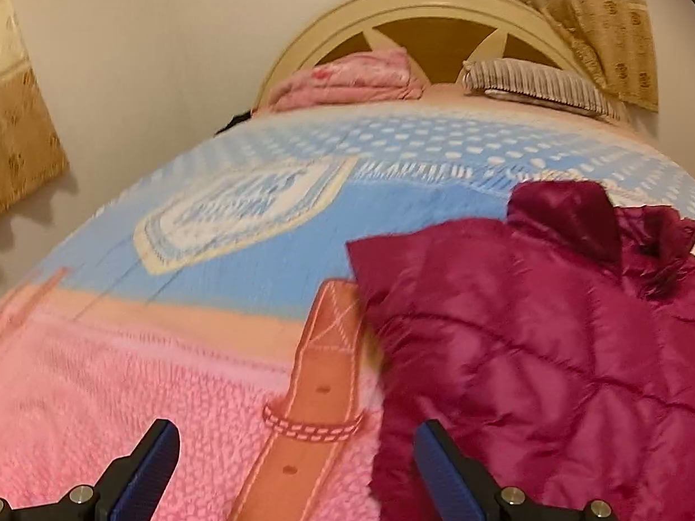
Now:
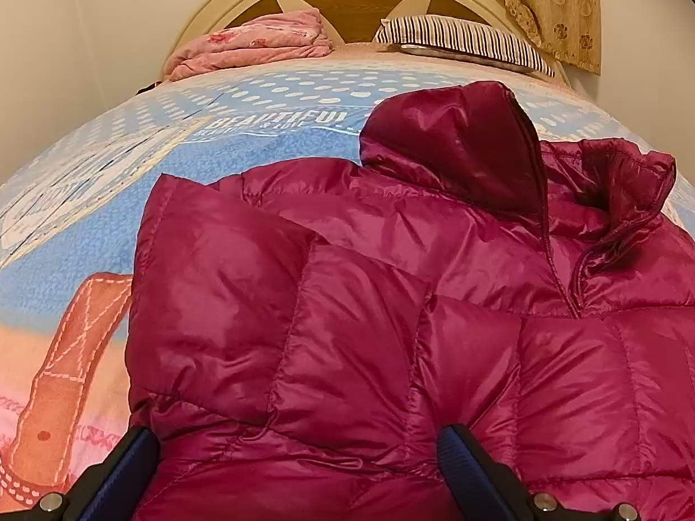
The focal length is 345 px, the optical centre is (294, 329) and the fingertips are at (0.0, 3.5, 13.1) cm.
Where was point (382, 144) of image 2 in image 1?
[524, 212]
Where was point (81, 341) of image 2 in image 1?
[338, 324]
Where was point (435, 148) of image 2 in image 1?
[558, 219]
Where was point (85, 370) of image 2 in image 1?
[352, 344]
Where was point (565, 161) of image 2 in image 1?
[633, 222]
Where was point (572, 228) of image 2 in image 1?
[637, 271]
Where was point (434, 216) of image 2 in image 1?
[562, 264]
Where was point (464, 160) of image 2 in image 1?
[577, 228]
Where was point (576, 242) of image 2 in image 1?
[638, 280]
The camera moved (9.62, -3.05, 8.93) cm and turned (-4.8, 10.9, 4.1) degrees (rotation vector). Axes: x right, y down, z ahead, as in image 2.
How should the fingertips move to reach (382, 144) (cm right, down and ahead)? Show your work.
In image 1: (524, 212)
Lens distortion: too large to triangulate
Depth by eye: about 17.7 cm
Right of the camera: about 5.2 cm
Down from the camera: about -10.9 cm
From the fingertips = (right, down, depth) - fingertips = (5.2, -10.9, 17.7) - (0.0, 3.5, 13.1) = (5.2, -14.4, 4.6) cm
Between the fingers? no
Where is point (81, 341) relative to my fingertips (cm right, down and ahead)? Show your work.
In image 1: (338, 324)
Lens distortion: too large to triangulate
Depth by eye: about 15.6 cm
Right of the camera: about -11.1 cm
Down from the camera: about 0.6 cm
From the fingertips = (right, down, depth) - fingertips = (-11.1, 0.6, 15.6) - (0.0, 3.5, 13.1) = (-11.1, -2.9, 2.5) cm
Between the fingers? no
